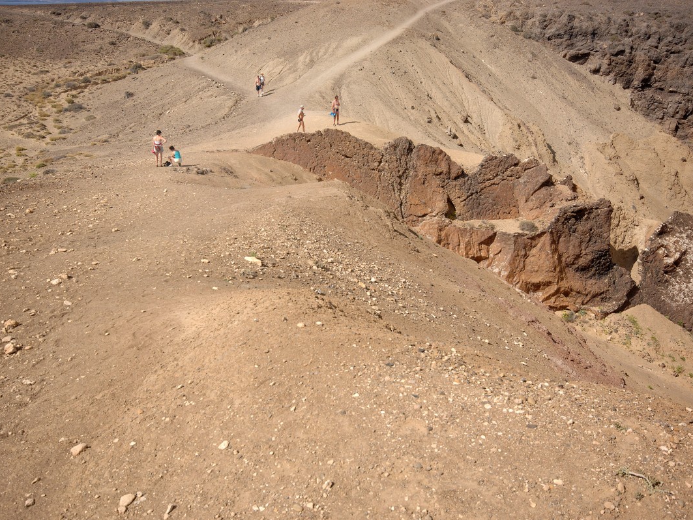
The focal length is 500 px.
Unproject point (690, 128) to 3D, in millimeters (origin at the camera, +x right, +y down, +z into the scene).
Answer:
(23723, -9099, 35093)

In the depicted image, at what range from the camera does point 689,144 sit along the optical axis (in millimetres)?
34933

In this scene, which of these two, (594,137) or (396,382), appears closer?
(396,382)

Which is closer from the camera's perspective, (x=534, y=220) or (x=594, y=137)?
(x=534, y=220)

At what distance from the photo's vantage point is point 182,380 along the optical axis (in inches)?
249

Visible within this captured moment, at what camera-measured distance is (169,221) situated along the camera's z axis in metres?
11.6

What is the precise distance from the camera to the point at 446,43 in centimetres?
3735

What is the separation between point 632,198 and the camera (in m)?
28.3

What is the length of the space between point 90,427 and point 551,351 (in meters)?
7.89

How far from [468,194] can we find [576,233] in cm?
364

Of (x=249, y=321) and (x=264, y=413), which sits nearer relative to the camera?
(x=264, y=413)

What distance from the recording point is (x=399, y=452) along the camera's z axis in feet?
16.9

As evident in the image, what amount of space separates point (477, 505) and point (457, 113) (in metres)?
29.2

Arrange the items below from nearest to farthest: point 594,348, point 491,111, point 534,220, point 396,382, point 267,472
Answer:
point 267,472
point 396,382
point 594,348
point 534,220
point 491,111

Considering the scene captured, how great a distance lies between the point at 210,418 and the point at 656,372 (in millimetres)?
10776

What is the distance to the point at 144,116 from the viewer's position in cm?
3038

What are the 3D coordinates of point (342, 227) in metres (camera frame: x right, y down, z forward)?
(-0.10, -0.76, 11.71)

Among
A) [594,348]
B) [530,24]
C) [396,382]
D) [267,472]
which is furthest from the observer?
[530,24]

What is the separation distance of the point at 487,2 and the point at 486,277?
38364 mm

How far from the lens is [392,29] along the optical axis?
36.3 m

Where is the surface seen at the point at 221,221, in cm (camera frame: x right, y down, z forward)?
(-283, -87, 1125)

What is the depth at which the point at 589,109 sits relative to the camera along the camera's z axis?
35.4 m

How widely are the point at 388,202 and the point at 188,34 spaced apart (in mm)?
42606
